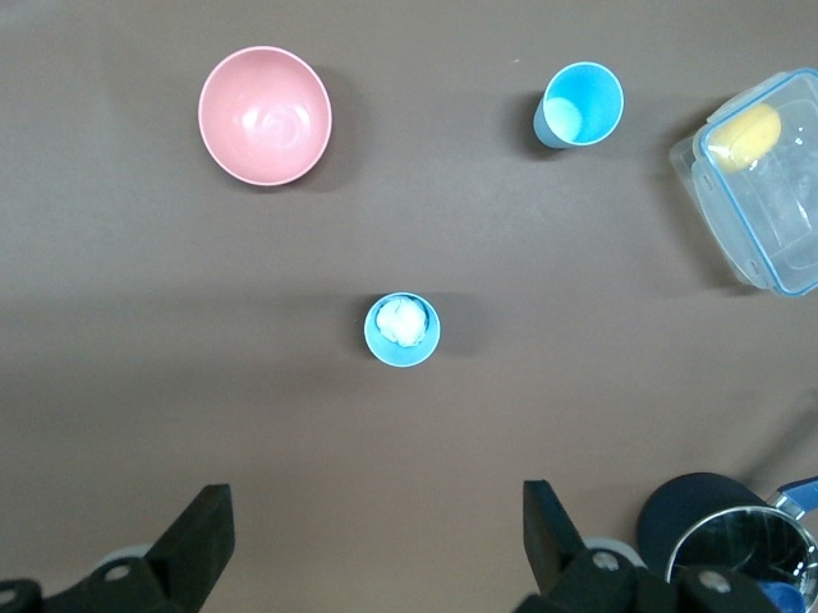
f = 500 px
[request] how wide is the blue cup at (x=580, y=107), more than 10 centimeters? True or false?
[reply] false
